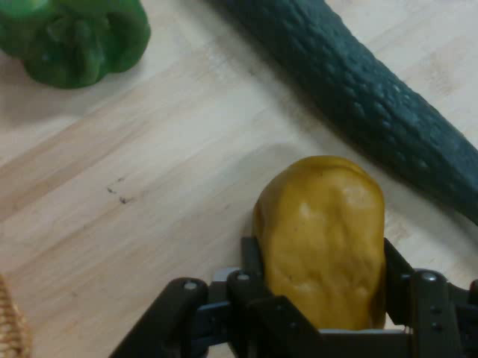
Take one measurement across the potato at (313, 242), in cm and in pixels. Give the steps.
True size ~ 4.4 cm
Opposite edges: (259, 244), (383, 241)
Size in pixels = sqrt((383 - 259)**2 + (244 - 241)**2) = 124 px
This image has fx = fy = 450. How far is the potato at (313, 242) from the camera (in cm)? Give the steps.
Distance from the camera = focal length * true size / size in pixels = 450 * 4.4 / 124 = 16.0 cm
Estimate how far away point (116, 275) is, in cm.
21.8
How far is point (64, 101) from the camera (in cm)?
23.3
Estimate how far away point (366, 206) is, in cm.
16.2
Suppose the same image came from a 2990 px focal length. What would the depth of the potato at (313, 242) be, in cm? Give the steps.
Distance from the camera = focal length * true size / size in pixels = 2990 * 4.4 / 124 = 106.1 cm
